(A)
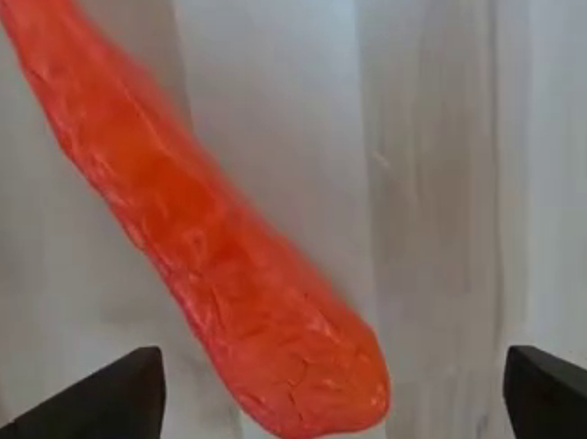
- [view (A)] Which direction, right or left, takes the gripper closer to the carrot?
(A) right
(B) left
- (B)
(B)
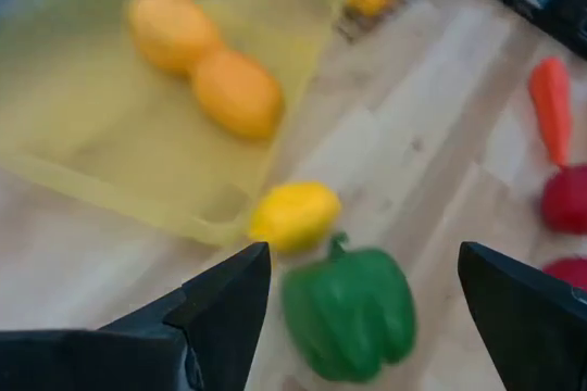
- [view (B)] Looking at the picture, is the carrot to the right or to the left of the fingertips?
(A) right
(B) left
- (A)
